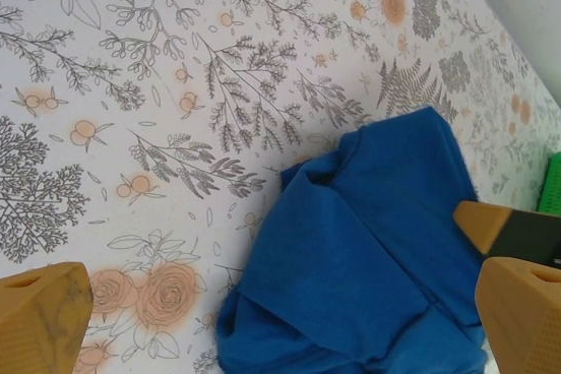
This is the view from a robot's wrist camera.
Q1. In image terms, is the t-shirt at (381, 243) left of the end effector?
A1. No.

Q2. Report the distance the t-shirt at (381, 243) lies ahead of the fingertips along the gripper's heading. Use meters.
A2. About 0.157 m, forward only.

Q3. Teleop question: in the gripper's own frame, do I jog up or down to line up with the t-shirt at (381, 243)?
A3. Move the gripper down.

